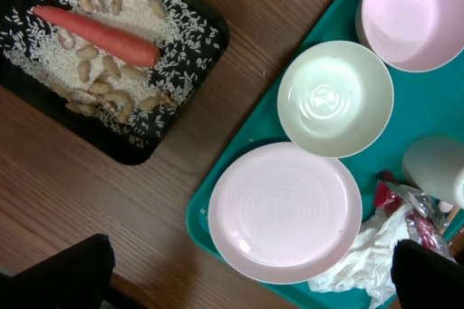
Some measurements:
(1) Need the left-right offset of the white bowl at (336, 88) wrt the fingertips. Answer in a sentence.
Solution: The lateral move that lines the hand up with the white bowl at (336, 88) is 94 mm to the right.
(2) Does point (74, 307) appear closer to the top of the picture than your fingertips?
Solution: No.
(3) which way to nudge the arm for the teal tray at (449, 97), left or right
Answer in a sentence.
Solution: In this image, the teal tray sits on the gripper's right.
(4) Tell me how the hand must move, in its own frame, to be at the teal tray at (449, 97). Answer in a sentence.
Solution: Using the gripper's own axes, the move from the fingertips to the teal tray at (449, 97) is 235 mm to the right, 29 mm down and 272 mm forward.
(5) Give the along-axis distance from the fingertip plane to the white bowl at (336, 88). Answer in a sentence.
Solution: Ignoring sideways offset, the white bowl at (336, 88) is ahead of the fingertips along the gripper's axis by 259 mm.
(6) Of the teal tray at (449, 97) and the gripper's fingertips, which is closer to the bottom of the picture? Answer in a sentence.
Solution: The gripper's fingertips are nearer the bottom of the picture than the teal tray at (449, 97).
